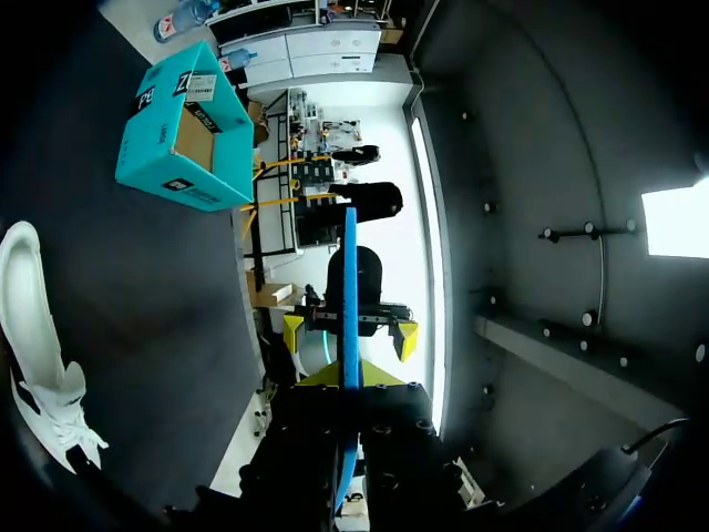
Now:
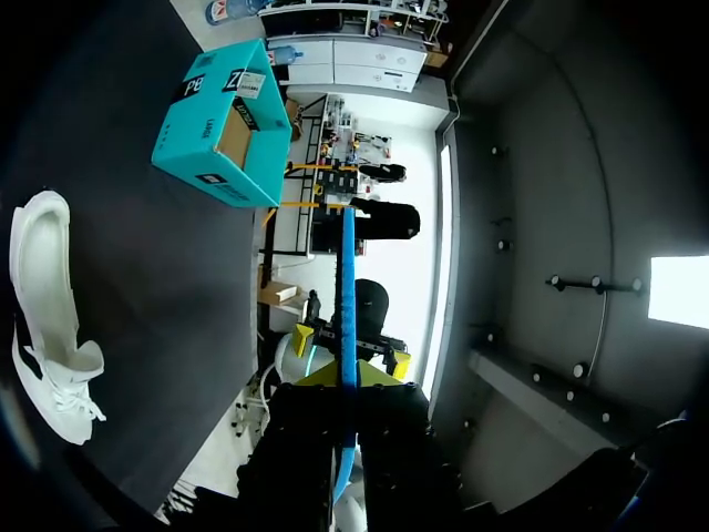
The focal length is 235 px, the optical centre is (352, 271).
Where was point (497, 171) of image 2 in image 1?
[471, 135]
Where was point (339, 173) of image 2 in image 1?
[313, 164]
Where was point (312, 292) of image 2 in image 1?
[308, 286]
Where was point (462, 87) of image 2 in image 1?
[422, 58]
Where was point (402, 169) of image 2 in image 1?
[375, 148]
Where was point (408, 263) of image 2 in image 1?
[398, 241]
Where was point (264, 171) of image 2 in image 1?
[232, 170]
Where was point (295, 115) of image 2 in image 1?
[259, 115]
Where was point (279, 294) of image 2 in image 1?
[276, 294]
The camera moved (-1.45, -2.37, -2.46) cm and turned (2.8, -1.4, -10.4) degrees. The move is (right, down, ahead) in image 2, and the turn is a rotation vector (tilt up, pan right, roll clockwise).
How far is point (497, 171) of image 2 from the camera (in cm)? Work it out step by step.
In image 1: (471, 135)
Lens distortion: too large to triangulate
Depth ≈ 280.1 cm
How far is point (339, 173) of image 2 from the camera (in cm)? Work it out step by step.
In image 1: (313, 164)
Lens distortion: too large to triangulate
Depth ≈ 269.6 cm
